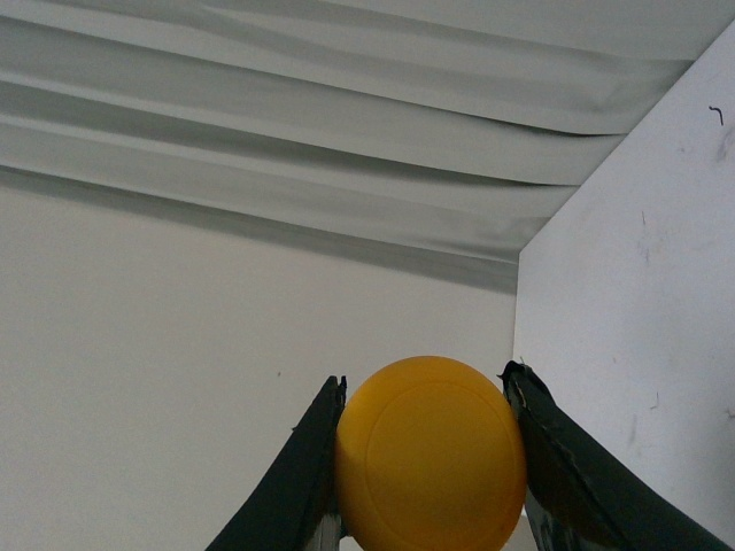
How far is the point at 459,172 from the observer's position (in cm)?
66.5

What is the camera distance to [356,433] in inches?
3.08

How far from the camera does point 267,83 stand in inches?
21.12

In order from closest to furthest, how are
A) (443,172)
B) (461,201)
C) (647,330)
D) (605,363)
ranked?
(647,330) → (605,363) → (443,172) → (461,201)

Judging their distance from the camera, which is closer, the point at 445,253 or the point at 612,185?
the point at 612,185

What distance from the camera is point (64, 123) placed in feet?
2.18

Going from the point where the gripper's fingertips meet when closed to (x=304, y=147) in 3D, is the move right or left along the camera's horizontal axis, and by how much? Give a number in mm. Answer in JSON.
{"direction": "left", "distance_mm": 98}

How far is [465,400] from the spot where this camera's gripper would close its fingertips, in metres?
0.02

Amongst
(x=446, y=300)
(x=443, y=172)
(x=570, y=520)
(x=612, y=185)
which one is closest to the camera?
(x=570, y=520)

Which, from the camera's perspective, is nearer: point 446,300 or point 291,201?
point 291,201

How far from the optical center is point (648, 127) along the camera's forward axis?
540 mm

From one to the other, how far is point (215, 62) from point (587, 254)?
1.761 feet

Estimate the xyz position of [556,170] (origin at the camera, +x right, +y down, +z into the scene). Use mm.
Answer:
(268, -159, 651)

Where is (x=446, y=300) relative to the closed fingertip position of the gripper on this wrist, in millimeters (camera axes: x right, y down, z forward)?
(142, 14, 789)

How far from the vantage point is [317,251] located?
35.18 inches

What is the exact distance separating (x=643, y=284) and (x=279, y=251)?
616 mm

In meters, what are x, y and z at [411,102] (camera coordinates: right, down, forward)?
(0.051, -0.212, 0.542)

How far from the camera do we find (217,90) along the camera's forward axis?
21.75 inches

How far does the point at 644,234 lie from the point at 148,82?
2.012 feet

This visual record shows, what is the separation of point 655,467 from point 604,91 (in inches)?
15.90

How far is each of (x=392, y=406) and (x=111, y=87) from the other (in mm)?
646

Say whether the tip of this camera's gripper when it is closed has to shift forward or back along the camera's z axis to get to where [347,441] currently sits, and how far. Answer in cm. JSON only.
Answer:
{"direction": "back", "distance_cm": 2.1}

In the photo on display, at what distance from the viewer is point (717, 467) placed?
0.37 m

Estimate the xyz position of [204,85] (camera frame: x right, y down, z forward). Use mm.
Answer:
(-198, -237, 549)

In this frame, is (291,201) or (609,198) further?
(291,201)

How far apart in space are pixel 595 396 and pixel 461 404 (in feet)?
1.82

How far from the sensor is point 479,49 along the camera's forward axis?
0.47m
